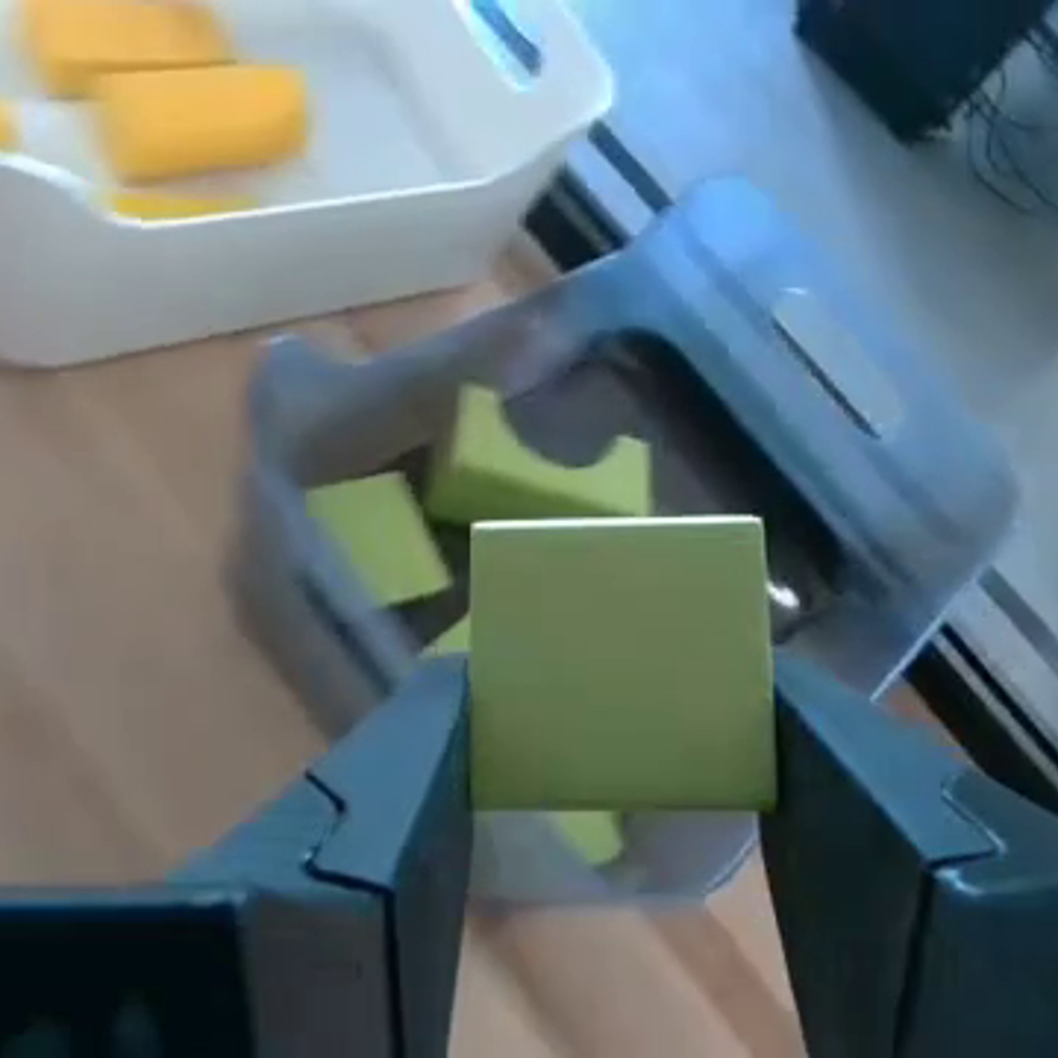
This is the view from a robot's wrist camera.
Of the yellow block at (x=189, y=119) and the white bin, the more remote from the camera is the yellow block.
